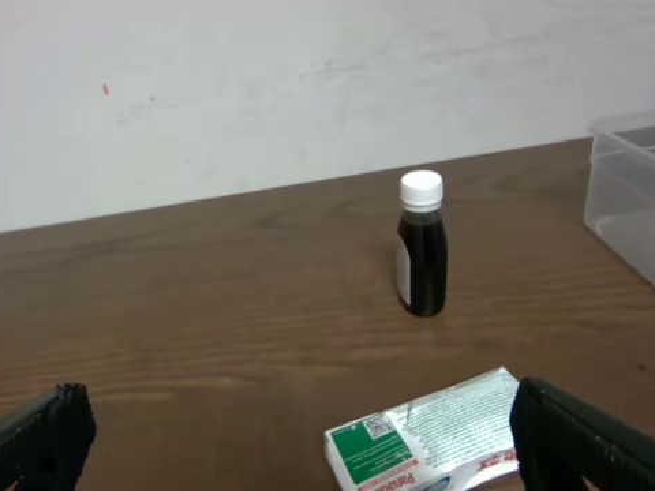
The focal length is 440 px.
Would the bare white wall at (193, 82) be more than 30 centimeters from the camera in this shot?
yes
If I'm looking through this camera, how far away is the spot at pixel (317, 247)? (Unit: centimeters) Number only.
47
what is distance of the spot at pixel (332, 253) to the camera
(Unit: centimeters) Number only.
46
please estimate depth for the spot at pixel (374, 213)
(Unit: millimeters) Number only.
524
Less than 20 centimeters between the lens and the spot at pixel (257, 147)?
no
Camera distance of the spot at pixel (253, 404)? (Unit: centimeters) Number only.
31
